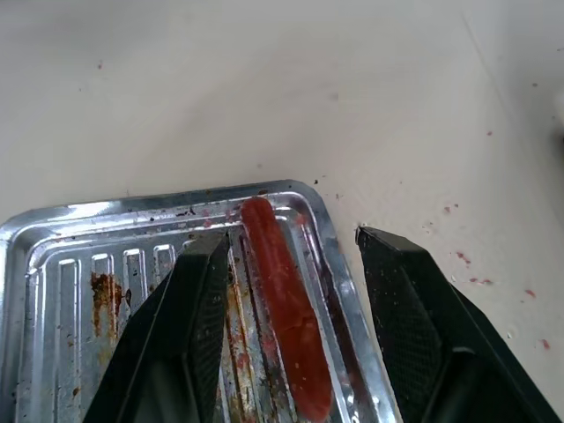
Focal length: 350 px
Q1. Locate the sausage and estimate the distance from the camera (cm).
A1. (x=282, y=299), 13 cm

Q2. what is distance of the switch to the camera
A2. Switch not found.

